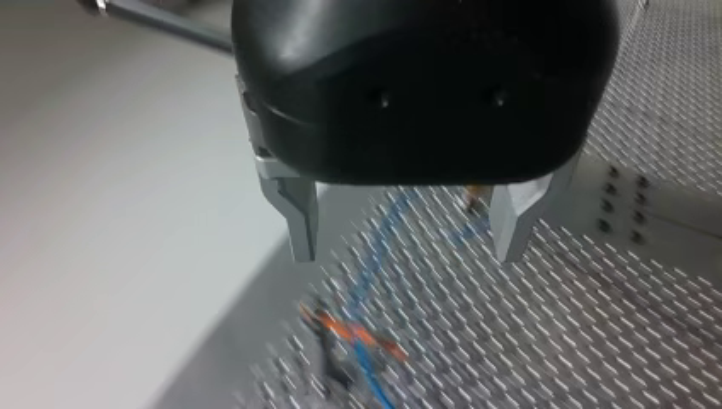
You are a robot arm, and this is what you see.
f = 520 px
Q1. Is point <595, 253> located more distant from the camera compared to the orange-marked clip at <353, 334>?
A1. yes

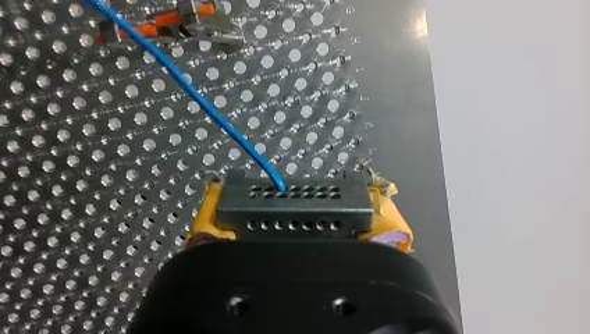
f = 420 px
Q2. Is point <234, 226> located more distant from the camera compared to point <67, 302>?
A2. no

